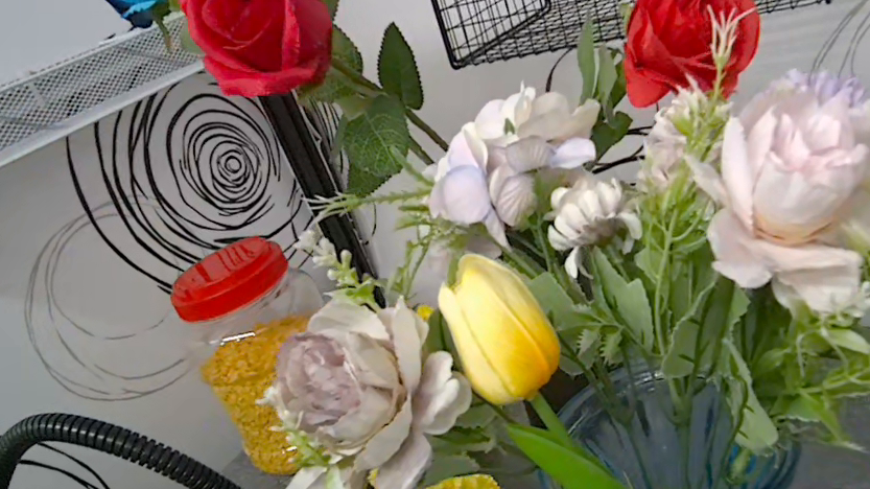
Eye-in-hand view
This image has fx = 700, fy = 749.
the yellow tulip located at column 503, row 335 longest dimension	46 mm
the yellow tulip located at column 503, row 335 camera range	217 mm
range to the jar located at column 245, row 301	639 mm
